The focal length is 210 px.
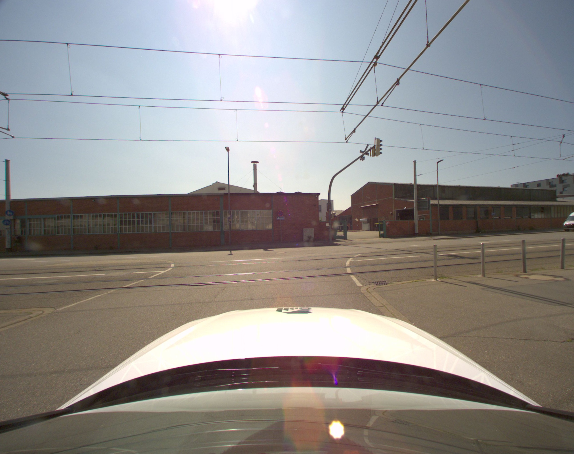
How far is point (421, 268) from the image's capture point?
724 centimetres

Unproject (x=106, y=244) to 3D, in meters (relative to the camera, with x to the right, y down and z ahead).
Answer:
(-18.20, 1.81, 21.22)

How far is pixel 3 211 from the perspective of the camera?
2227 centimetres

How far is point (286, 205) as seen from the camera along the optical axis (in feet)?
74.1

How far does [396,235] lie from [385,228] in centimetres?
180

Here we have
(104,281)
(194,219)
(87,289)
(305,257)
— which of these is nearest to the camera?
(87,289)

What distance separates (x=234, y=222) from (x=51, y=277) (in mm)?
14266

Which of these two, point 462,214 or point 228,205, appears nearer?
point 228,205

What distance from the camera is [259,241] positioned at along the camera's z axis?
2204 centimetres

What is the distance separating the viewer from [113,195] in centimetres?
2095

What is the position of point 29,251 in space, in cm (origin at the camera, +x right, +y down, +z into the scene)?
(-2673, 255, 2195)

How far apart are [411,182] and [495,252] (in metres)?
33.4

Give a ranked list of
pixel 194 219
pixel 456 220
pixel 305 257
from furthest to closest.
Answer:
pixel 456 220, pixel 194 219, pixel 305 257

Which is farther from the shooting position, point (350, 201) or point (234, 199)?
point (350, 201)

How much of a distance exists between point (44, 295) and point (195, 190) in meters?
35.1

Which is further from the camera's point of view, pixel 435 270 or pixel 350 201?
pixel 350 201

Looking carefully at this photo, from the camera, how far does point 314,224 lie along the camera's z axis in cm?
2313

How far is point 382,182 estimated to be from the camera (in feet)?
117

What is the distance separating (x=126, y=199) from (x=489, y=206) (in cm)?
4485

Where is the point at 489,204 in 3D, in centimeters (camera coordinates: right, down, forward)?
(2757, -294, 2986)

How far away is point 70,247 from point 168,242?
1003 cm

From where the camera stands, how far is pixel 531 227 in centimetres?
3227

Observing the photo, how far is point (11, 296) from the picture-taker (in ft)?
18.3
